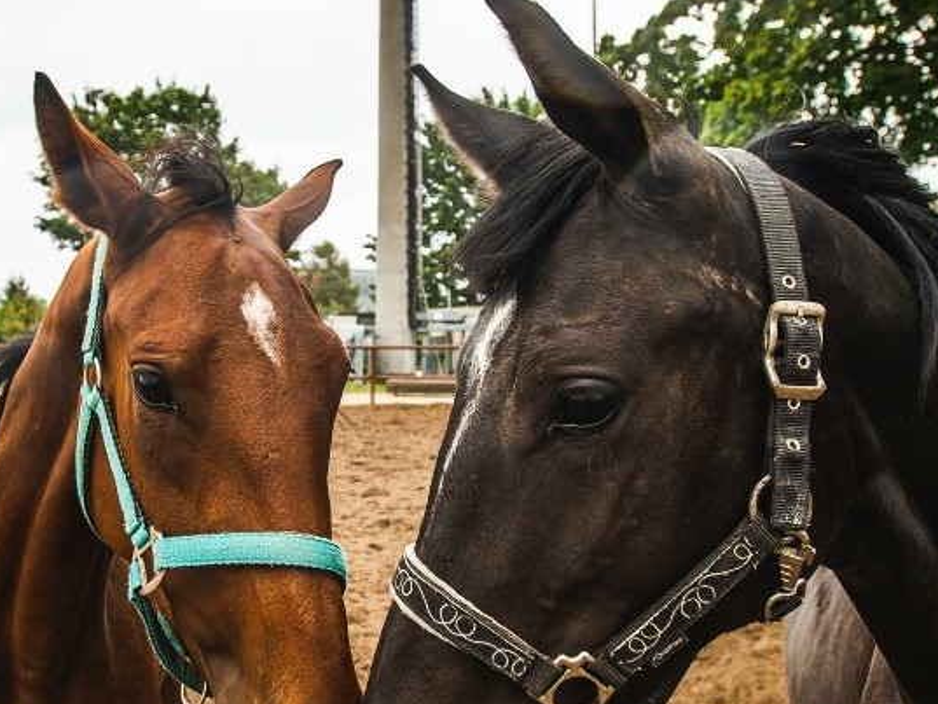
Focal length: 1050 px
### Is the halter buckle at [776, 339] further back in the scene than the teal halter at [145, 535]? (Y/N)
N.

### Please tell me the depth of the surface at [750, 470] as seen from the camera.
Approximately 81.0 cm.

### Straight-line distance, the halter buckle at [776, 339] to the teal halter at [145, 535]?
Approximately 64.2 cm.

### distance from the surface at [629, 168] to the surface at [750, 470]?
Approximately 25.7 cm.

### Give an estimate of the distance between the surface at [696, 173] and the surface at [579, 498].
Approximately 27.4 cm.

### camera to the surface at [629, 168] distance pls
Approximately 83.5 cm.

### Depth of the surface at [696, 173] from the viewer?
Approximately 83.1 cm.

### How much distance separates the camera from the surface at [579, 498]?
Approximately 79.7 cm.

